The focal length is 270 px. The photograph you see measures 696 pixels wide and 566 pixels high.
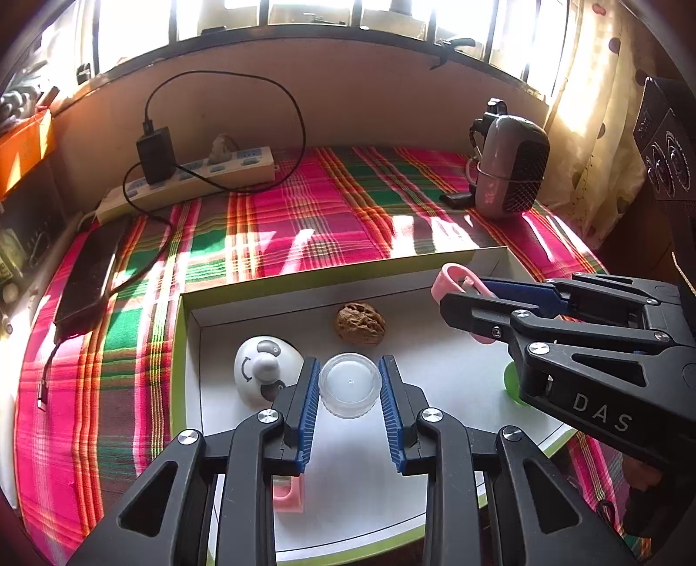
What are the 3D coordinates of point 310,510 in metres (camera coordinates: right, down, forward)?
(-0.018, 0.104, 0.100)

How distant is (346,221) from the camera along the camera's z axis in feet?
0.828

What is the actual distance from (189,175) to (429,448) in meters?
0.352

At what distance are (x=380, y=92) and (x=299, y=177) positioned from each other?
0.222 meters

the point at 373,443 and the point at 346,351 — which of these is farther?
the point at 346,351

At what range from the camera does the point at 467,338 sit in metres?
0.172

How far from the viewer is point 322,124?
37.0cm

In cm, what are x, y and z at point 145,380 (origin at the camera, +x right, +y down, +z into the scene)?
(-13.2, 5.5, 13.2)

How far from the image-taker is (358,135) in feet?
1.315

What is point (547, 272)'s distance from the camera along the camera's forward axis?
236 mm

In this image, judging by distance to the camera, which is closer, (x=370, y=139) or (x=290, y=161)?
(x=290, y=161)

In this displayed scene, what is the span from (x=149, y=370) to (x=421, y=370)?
17.6 cm

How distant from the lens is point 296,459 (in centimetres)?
6.6

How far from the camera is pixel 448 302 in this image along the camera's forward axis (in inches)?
5.08

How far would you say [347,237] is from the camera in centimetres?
23.3

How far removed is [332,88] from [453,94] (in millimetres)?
232

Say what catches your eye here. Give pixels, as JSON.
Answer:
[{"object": "clear round cap", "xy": [349, 383]}]

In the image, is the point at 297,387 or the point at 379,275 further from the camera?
the point at 379,275
